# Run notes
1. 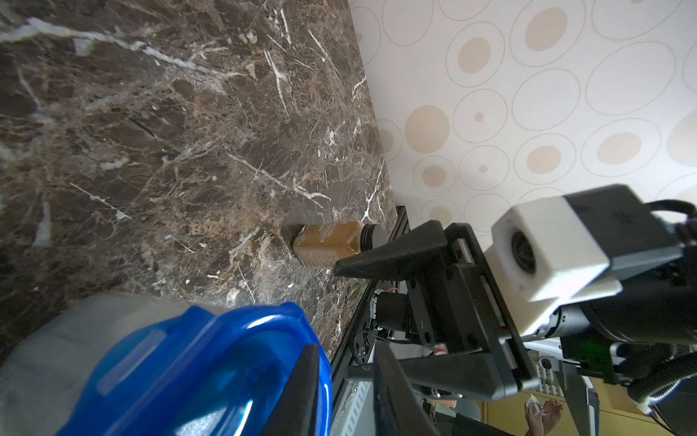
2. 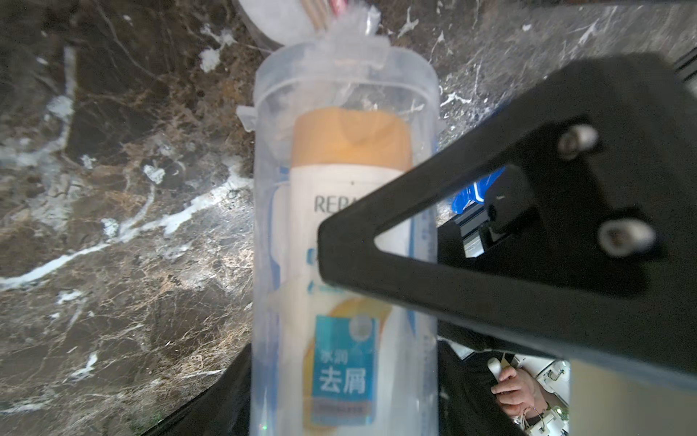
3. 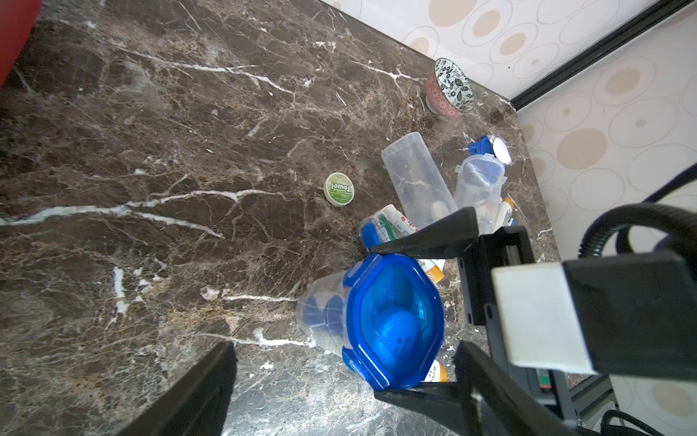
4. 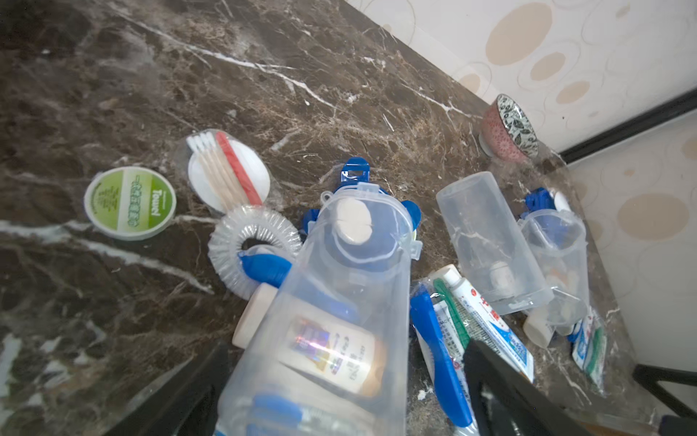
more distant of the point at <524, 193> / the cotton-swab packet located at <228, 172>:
the point at <524, 193>
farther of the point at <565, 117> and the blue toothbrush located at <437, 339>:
the point at <565, 117>
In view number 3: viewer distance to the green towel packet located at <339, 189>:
34.6 cm
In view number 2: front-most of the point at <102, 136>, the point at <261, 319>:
the point at <261, 319>
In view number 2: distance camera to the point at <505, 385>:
52.2 cm
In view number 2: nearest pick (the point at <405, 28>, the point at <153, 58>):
the point at <153, 58>
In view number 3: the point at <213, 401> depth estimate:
8.0 cm
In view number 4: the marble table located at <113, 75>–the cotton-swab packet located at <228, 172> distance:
10.5 cm
